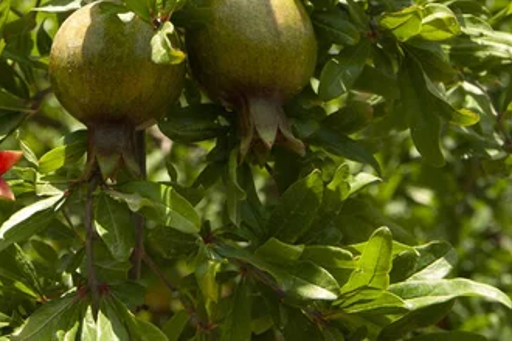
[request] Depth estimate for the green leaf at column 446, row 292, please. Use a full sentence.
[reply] The green leaf at column 446, row 292 lies at roughly 627 millimeters from the camera.
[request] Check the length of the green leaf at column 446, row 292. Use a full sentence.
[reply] The actual length of the green leaf at column 446, row 292 is close to 53 millimeters.
